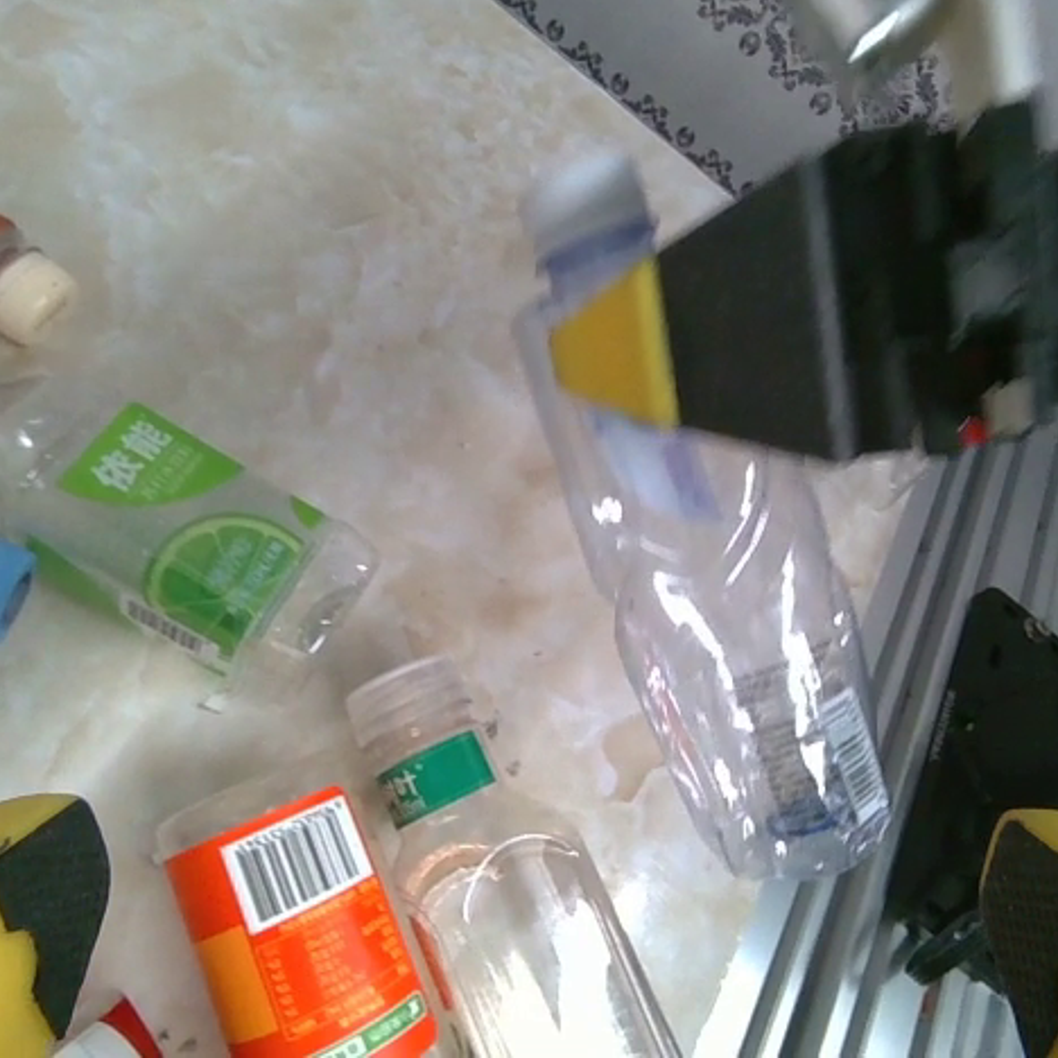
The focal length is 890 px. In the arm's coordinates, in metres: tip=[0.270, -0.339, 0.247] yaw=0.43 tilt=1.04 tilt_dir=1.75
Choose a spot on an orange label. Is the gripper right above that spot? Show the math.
Orange label: pixel (297, 939)
Going straight down, the gripper lands at: (273, 961)
Offset right in the picture ≈ 0.006 m
Offset up in the picture ≈ 0.005 m
Picture right, in the arm's axes = (cos(yaw), sin(yaw)) = (cos(0.43), sin(0.43)) = (0.909, 0.417)
Picture up, in the arm's axes = (-sin(yaw), cos(yaw)) = (-0.417, 0.909)
Move = offset right * picture right + offset up * picture up = 0.006 * (0.909, 0.417) + 0.005 * (-0.417, 0.909) = (0.003, 0.007) m
Goal = tip + move = (0.270, -0.339) + (0.003, 0.007) = (0.273, -0.332) m
Distance to move = sqrt(0.003^2 + 0.007^2) = 0.008 m
Lined up (within 0.02 m)? 0.008 < 0.02, so yes
